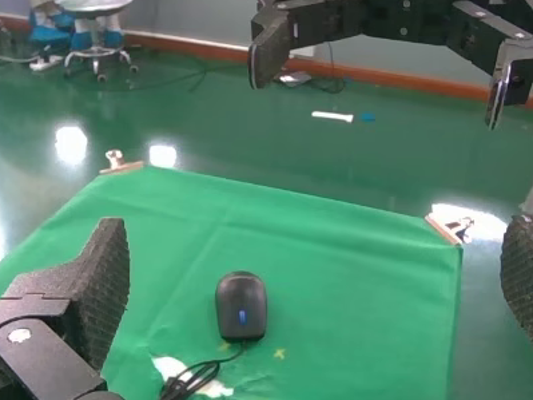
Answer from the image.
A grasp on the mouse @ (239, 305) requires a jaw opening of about 6.1 centimeters.
